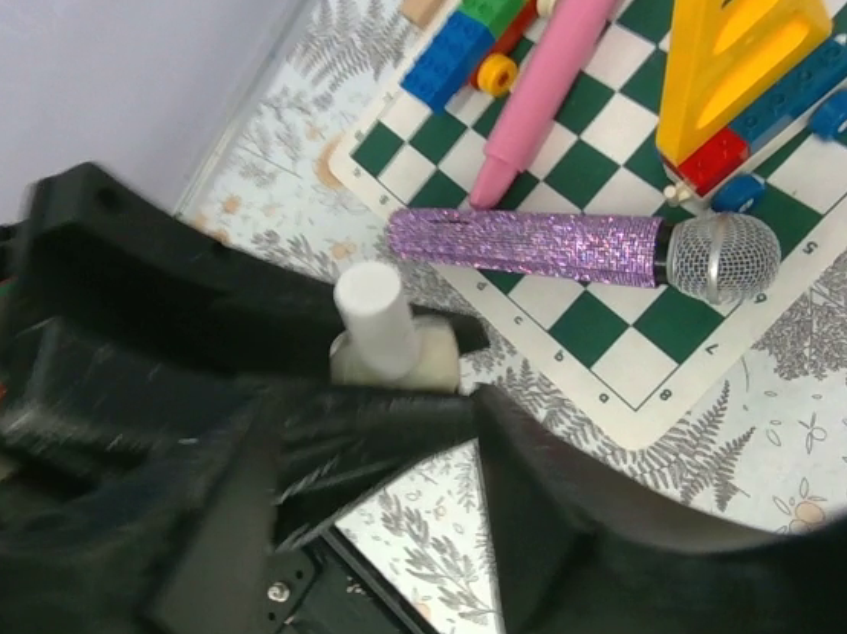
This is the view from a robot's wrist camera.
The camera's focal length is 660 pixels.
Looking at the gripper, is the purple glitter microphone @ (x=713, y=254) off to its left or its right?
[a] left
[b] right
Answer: b
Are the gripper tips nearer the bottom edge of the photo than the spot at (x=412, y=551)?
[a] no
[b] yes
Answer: a
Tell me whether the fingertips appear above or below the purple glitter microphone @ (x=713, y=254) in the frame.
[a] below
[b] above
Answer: a
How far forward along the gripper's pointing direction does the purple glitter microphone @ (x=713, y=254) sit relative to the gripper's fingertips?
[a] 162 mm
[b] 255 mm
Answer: a
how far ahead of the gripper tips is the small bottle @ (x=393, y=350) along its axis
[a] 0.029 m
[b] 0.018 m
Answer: b
